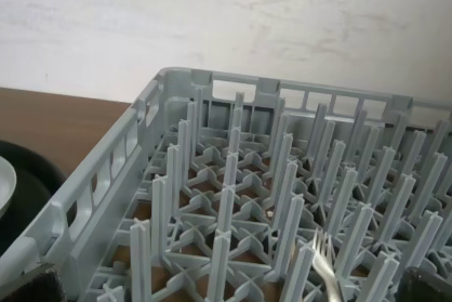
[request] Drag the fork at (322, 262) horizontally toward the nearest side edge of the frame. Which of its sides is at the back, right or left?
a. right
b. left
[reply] b
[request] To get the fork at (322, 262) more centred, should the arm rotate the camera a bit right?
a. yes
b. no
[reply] a
